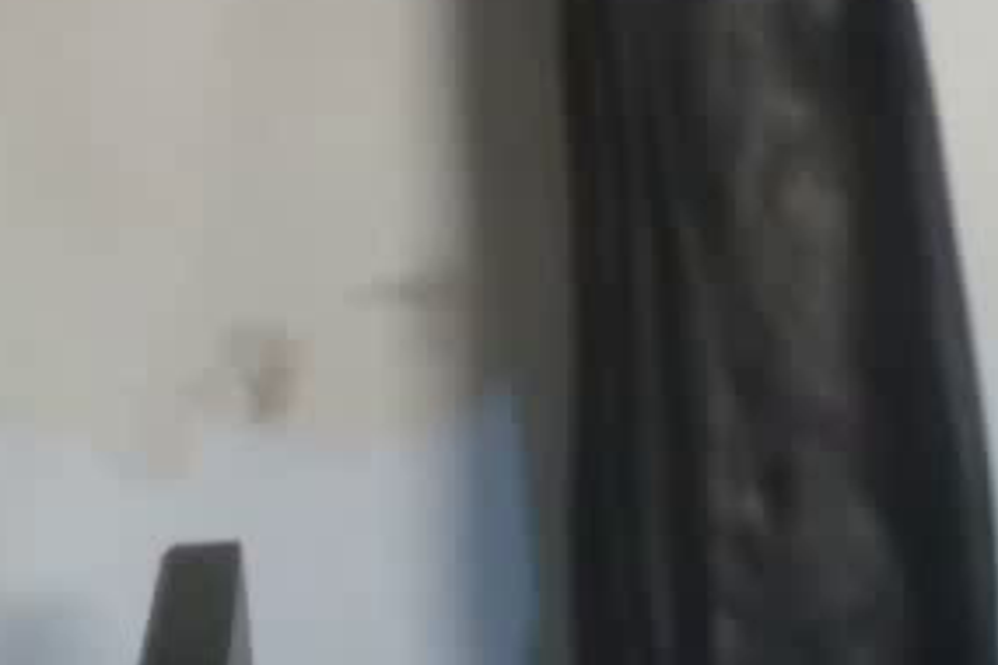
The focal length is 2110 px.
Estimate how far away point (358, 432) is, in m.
0.23
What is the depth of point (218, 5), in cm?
23.5
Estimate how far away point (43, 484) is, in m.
0.23
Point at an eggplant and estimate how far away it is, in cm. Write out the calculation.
Location: (786, 575)
Opposite edges: (569, 165), (939, 137)
Size in pixels = sqrt((939 - 569)^2 + (165 - 137)^2) = 371 px
Physical size ≈ 3.7 cm
Distance from the camera = focal length * physical size / size in pixels = 2110 * 3.7 / 371 = 21.0 cm
